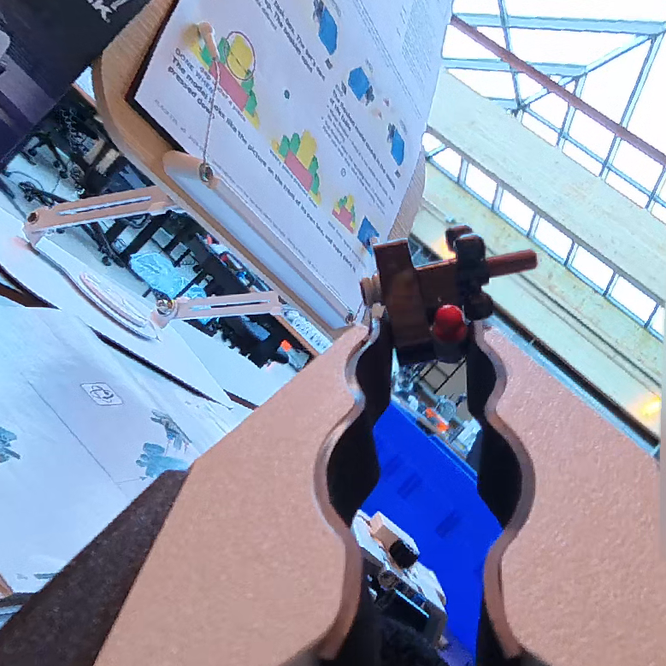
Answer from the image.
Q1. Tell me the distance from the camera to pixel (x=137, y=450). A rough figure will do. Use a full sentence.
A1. Looking through the camera, pixel (x=137, y=450) is about 33 cm away.

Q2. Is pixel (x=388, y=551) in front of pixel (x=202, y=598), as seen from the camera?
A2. No

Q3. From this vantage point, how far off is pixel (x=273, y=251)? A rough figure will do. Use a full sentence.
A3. The camera sees pixel (x=273, y=251) at a depth of 52 cm.

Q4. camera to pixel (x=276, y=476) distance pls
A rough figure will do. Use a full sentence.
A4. The camera sees pixel (x=276, y=476) at a depth of 10 cm.

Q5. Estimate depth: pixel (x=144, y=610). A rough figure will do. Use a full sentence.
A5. The photo places pixel (x=144, y=610) at a depth of 8 cm.

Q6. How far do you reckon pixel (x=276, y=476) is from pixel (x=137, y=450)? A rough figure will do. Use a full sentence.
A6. The straight-line distance between pixel (x=276, y=476) and pixel (x=137, y=450) is 25 cm.

